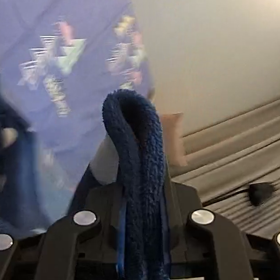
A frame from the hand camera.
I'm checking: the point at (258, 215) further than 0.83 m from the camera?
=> yes
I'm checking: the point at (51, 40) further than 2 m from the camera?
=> no
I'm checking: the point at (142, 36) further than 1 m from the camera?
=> yes
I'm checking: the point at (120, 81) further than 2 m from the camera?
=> no
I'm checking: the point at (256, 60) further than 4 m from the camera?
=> no
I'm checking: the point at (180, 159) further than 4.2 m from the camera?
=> no
